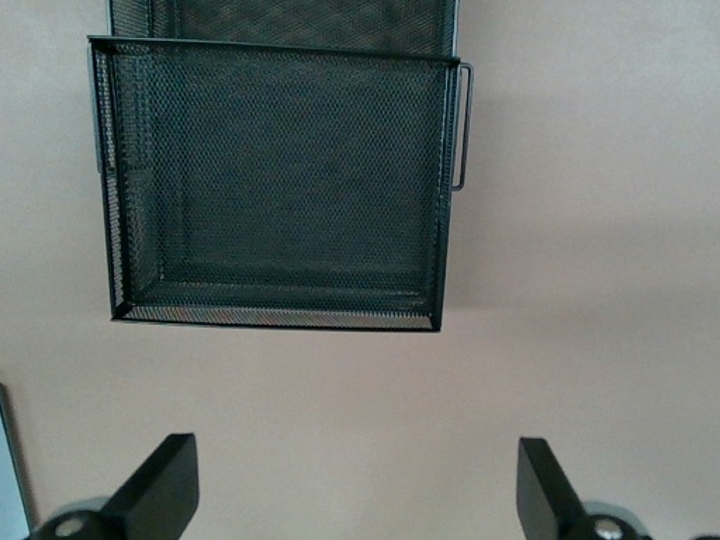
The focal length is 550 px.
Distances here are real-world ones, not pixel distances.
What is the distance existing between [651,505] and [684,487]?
0.043 metres

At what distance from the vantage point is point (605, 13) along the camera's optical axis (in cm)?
48.3

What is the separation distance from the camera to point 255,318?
43.3cm

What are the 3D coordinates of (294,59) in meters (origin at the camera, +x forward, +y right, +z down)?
(0.391, -0.047, -0.152)

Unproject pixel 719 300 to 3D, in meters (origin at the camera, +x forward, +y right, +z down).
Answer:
(0.553, 0.384, 0.033)

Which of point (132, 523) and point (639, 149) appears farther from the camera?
point (639, 149)

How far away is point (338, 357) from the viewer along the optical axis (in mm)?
582

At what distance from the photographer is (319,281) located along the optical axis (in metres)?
0.542

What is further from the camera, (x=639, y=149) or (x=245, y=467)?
(x=245, y=467)

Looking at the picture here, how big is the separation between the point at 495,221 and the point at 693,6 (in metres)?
0.273

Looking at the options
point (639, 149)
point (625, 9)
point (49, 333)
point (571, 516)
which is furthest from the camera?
point (49, 333)

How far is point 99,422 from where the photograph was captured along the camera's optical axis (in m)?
0.609

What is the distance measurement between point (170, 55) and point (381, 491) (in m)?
0.493

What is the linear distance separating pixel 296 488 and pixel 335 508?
0.168 feet

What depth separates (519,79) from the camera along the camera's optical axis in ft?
1.645

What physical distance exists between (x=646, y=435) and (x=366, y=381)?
1.062 ft

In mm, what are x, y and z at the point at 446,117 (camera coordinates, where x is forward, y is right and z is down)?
(385, 62, -110)

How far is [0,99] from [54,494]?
1.389 feet

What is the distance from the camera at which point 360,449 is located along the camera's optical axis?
61.0cm

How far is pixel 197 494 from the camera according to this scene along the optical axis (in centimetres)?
15.9

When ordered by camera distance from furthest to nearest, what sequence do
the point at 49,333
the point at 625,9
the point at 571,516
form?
the point at 49,333
the point at 625,9
the point at 571,516

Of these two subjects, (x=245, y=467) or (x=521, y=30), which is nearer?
(x=521, y=30)

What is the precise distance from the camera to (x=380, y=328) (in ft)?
1.421
